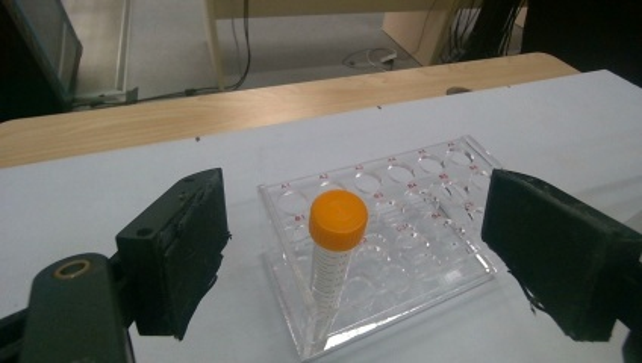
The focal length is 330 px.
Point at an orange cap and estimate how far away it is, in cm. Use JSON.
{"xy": [338, 212], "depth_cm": 11.7}
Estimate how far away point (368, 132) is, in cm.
34.5
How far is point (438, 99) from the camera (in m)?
0.403
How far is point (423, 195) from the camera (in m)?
0.195
